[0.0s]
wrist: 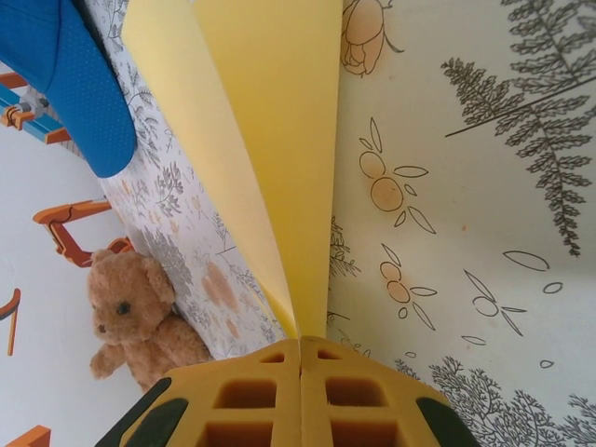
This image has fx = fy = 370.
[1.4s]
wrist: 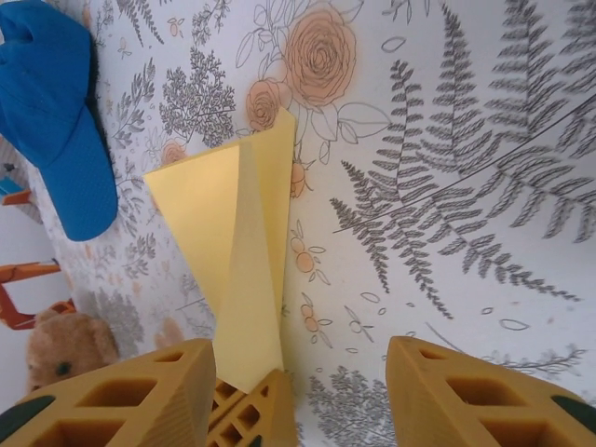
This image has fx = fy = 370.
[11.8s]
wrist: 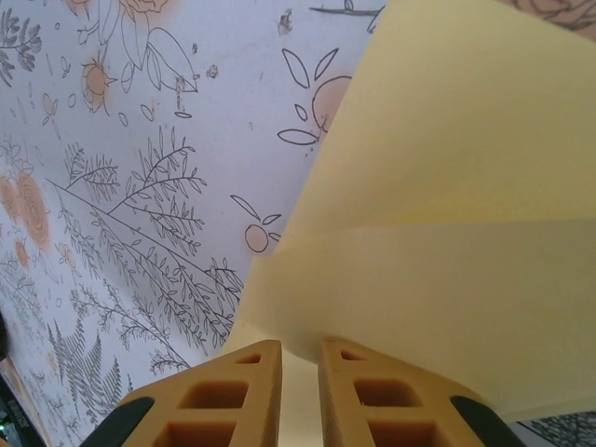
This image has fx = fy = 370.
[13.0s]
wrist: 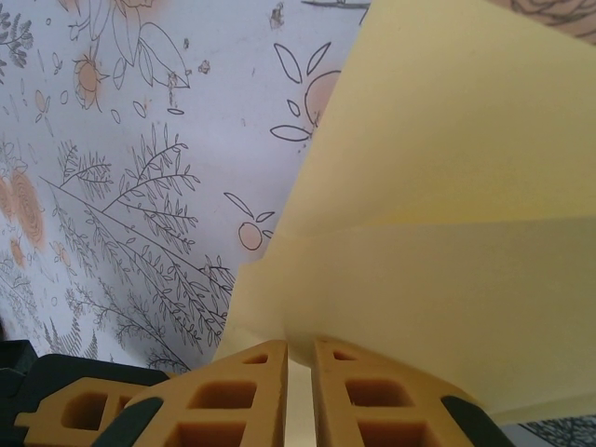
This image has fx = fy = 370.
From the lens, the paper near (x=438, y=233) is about 0.064 m away.
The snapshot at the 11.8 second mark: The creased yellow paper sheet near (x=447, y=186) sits 0.063 m from the camera.
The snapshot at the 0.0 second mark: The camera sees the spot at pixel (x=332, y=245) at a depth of 0.146 m.
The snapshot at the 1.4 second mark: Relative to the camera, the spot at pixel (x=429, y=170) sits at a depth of 0.136 m.
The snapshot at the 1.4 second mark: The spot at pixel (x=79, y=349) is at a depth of 0.481 m.
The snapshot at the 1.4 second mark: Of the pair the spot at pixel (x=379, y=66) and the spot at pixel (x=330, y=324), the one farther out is the spot at pixel (x=330, y=324).
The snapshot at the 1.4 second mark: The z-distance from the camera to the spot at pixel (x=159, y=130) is 0.266 m.
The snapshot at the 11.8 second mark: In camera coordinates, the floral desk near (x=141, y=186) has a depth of 0.131 m.
